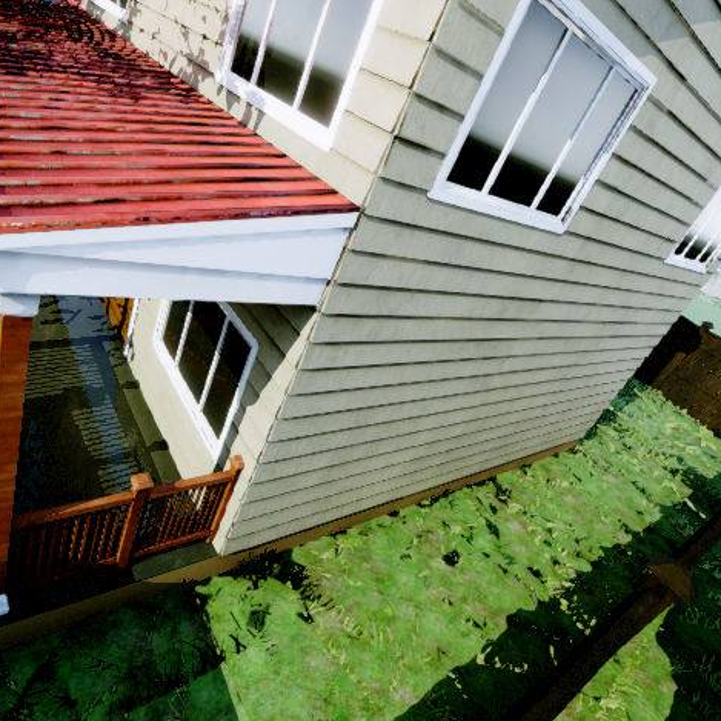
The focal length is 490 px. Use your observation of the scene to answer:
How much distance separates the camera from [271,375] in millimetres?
3923

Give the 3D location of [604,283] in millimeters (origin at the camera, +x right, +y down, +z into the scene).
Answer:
(2952, -945, 6069)

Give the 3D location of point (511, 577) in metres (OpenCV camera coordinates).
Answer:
(1.95, 2.81, 6.61)

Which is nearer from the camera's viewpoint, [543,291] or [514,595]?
[543,291]

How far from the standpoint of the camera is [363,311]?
3715 mm

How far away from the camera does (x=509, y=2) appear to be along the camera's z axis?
2.79 metres

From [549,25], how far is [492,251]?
64.9 inches

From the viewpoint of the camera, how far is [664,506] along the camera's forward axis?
9.92 metres

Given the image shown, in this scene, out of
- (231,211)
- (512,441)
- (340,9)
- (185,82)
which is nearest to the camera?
(231,211)

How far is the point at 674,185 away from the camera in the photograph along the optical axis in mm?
5509

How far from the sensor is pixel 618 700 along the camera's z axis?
5598mm

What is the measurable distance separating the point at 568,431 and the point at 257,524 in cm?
659

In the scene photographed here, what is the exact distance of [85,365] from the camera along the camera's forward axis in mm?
6074

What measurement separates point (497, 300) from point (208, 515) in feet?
11.6

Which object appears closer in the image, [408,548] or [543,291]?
[543,291]

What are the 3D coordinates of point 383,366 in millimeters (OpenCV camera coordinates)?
(196, 46, 4365)

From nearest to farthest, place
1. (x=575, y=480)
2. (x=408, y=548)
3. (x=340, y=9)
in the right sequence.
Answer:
(x=340, y=9), (x=408, y=548), (x=575, y=480)

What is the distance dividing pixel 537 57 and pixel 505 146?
58 centimetres

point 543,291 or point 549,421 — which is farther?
point 549,421

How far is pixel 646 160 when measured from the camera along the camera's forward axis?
4.83 meters

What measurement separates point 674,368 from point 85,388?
53.4 ft

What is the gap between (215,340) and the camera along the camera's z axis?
15.5 ft

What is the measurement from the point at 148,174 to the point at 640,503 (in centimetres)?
1016
